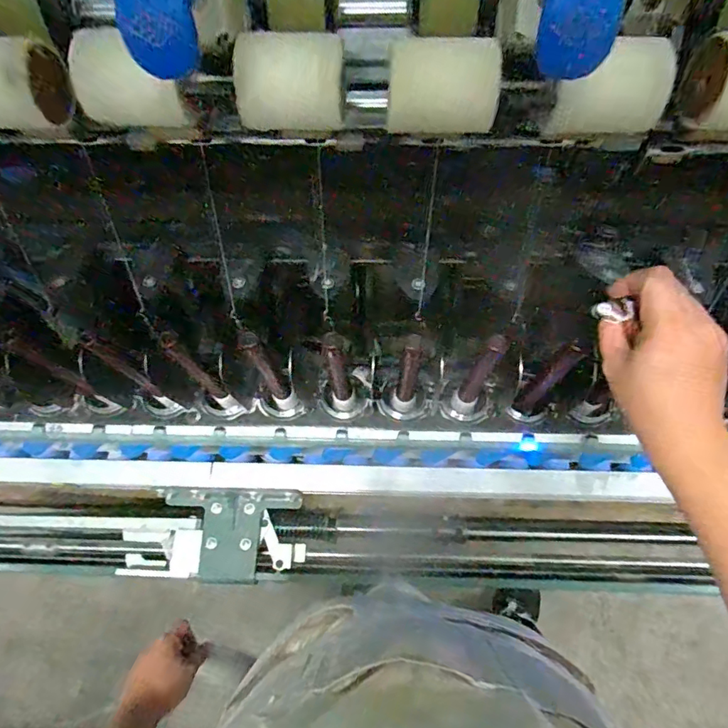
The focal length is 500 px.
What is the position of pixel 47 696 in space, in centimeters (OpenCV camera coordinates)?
(-80.3, 84.5, 127.6)

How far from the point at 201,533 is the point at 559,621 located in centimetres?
88.7

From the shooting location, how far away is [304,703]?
0.290 metres

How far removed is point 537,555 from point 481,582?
6.09 inches

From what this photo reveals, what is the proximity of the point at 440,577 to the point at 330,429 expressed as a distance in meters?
0.853

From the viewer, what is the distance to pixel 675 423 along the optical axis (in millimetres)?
316

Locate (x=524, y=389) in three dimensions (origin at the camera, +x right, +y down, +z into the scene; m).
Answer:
(0.186, 0.029, 0.581)

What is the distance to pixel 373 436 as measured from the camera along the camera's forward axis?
580mm

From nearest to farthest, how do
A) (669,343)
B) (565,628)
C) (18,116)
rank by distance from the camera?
(18,116)
(669,343)
(565,628)

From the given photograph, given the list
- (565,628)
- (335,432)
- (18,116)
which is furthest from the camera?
(565,628)

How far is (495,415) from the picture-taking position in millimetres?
592

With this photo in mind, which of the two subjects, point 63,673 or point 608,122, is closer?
point 608,122

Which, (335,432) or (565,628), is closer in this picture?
(335,432)

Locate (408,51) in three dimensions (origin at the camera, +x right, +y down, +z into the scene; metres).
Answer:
(0.019, -0.130, 0.208)

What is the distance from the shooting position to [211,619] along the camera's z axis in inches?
50.77

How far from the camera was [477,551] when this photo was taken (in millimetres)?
1266

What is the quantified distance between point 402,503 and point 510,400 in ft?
2.531

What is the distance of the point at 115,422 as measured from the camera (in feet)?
1.982

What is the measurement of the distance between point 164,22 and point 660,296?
302 mm

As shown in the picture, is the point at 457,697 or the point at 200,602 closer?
the point at 457,697

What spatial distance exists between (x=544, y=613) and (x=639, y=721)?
13.82 inches

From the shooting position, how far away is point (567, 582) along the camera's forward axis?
4.014 ft

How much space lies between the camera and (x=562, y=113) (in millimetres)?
224
